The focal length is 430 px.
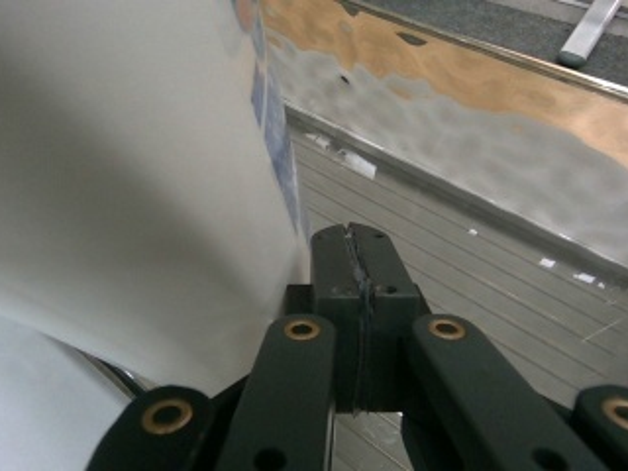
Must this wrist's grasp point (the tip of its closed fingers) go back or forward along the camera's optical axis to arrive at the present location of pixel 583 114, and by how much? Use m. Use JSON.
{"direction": "forward", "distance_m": 0.033}

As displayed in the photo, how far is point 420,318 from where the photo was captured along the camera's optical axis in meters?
0.074

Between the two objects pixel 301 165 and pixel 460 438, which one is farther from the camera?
pixel 301 165

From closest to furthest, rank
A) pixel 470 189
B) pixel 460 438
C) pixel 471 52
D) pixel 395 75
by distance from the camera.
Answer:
pixel 460 438 < pixel 471 52 < pixel 395 75 < pixel 470 189

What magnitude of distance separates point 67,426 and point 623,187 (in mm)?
231

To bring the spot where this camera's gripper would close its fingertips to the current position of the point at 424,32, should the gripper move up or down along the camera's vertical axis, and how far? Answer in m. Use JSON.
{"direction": "up", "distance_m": 0.081}

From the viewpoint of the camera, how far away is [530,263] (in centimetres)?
18.6

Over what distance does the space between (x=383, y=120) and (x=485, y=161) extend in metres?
0.052

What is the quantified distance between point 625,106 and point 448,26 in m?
1.309

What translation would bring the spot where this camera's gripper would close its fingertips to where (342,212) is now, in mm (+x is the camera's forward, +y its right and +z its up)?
(94, 6, 17)

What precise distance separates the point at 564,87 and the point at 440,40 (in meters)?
0.045

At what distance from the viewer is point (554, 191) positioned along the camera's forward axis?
0.177 m

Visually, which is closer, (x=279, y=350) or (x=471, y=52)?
(x=279, y=350)

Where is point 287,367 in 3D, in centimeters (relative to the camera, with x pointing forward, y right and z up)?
(6.2, -0.4, -1.9)

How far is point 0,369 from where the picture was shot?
0.180 meters

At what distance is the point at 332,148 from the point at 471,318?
0.110 meters

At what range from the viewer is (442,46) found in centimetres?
15.7

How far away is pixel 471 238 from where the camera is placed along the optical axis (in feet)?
0.638

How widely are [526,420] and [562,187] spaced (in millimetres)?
148

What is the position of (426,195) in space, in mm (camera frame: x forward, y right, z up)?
(208, 55, 20)

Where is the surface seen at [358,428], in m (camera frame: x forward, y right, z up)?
(0.159, 0.017, -0.072)

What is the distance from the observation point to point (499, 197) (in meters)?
0.198

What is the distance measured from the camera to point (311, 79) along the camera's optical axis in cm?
21.7

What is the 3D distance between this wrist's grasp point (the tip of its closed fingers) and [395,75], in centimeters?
10.5

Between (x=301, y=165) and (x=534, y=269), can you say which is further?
(x=301, y=165)

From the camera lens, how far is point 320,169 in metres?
0.220

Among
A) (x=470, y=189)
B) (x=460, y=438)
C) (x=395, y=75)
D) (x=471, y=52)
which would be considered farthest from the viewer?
(x=470, y=189)
